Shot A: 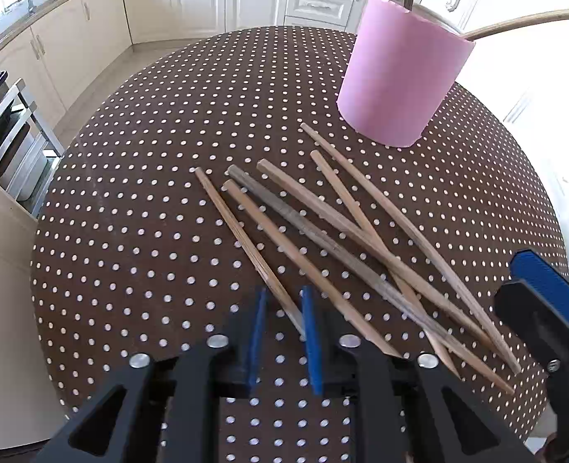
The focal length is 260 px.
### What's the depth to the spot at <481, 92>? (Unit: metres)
0.391 metres

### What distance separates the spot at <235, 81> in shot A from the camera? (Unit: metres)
0.200 metres

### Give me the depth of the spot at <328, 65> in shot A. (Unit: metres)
0.230 metres

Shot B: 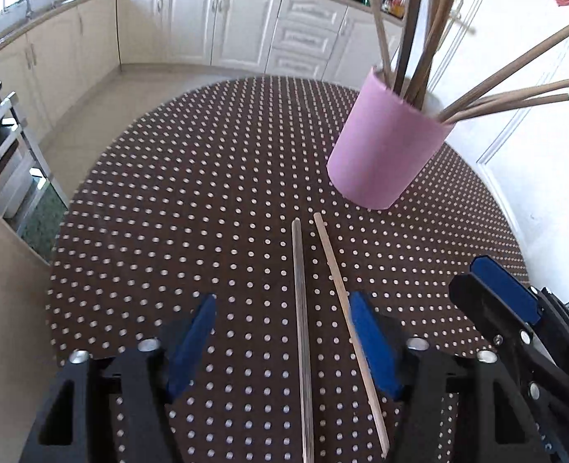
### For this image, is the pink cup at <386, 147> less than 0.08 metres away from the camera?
no

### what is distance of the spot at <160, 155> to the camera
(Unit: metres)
0.207 metres

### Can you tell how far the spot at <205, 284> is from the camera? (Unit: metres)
0.158 metres

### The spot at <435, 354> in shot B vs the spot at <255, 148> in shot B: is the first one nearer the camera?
yes

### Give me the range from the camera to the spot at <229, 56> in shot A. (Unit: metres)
0.218 metres

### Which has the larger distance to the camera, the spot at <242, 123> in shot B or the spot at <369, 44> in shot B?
the spot at <369, 44> in shot B

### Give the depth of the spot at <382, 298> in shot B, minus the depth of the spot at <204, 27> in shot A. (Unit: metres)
-1.098 metres

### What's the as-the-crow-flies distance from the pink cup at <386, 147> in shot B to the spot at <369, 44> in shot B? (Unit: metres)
1.617 metres

